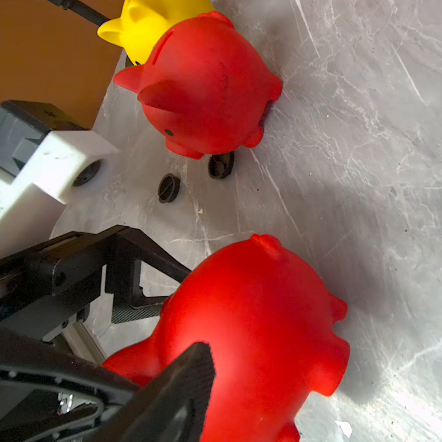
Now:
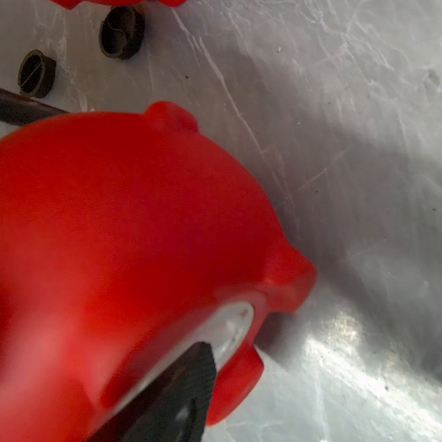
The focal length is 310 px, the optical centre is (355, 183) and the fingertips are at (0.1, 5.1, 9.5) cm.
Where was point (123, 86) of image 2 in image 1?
[221, 195]
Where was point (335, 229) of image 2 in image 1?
[342, 283]
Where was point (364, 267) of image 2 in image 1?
[358, 306]
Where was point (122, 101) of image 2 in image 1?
[220, 205]
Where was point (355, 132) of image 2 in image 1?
[352, 223]
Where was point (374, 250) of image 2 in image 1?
[363, 295]
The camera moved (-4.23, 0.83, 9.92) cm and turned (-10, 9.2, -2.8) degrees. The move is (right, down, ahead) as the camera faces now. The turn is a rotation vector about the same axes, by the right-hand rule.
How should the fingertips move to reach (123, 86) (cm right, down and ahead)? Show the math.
Match in image 1: (221, 195)
Lens distortion: small, but non-square pixels can throw off triangulation
Estimated depth ≈ 20.7 cm
Right of the camera ≈ -15.5 cm
Down from the camera ≈ -6.0 cm
Offset = (right, down, depth) − fingertips = (-15.5, -6.0, 20.7) − (0.1, 5.1, 9.5) = (-15.6, -11.1, 11.2) cm
Would the fingertips close on that exact spot? no
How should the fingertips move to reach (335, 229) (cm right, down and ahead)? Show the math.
Match in image 1: (342, 283)
Lens distortion: small
Corrected for the turn = (342, 283) rotated by (10, -9.2, 2.8) degrees = (289, 225)
Parallax in x = 289 − 335 = -46 px
Pixels from centre = 289 − 355 = -66 px
Depth = (focal length × move right − pixels from centre × move ahead) ÷ parallax = (310 × (-4.23) − (-66) × 9.92) ÷ (-46) = (-1311.3 − (-654.72)) ÷ (-46) = -656.58 ÷ (-46) = 14.3 cm
Right of the camera = (x − centre x) × depth ÷ focal length = (335 − 355) × 14.3 ÷ 310 = -0.9 cm
Down from the camera = (y − centre y) × depth ÷ focal length = (229 − 183) × 14.3 ÷ 310 = 2.1 cm
Offset = (right, down, depth) − fingertips = (-0.9, 2.1, 14.3) − (0.1, 5.1, 9.5) = (-1.0, -3.0, 4.8) cm
Would the fingertips close on that exact spot? no
